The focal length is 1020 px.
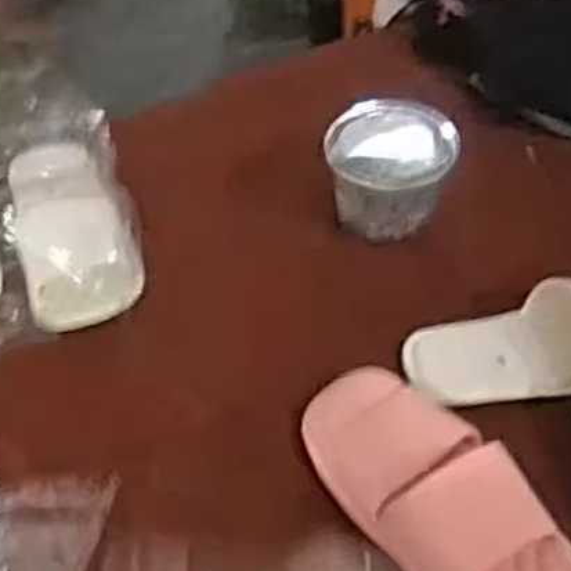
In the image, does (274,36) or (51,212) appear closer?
(51,212)

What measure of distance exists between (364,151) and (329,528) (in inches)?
13.77

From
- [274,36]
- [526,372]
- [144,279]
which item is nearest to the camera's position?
[526,372]

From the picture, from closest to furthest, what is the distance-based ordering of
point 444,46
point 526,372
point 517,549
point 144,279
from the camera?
point 517,549 < point 526,372 < point 144,279 < point 444,46

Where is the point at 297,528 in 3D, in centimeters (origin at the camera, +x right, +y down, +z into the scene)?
(0.9, 17.3, 71.6)

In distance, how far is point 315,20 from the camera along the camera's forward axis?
4.785 feet

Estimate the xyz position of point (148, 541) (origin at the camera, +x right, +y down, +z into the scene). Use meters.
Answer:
(-0.098, 0.182, 0.714)

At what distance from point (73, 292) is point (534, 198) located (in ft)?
1.447

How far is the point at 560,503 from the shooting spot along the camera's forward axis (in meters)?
0.720

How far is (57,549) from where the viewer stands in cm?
67.2

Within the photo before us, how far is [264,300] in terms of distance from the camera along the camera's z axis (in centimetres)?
88.8

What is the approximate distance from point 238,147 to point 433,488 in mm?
430

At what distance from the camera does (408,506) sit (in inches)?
27.54

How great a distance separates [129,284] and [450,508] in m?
0.343

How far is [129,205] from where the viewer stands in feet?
3.082

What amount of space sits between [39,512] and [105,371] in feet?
0.526

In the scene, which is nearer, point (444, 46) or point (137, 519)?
point (137, 519)

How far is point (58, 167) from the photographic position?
0.978 meters

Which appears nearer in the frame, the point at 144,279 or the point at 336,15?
the point at 144,279

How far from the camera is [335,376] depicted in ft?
2.732

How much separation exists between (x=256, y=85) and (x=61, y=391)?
483 mm

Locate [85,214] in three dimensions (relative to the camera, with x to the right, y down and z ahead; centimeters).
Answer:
(-17.8, -6.2, 91.4)

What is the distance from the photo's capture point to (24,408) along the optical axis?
0.803 meters
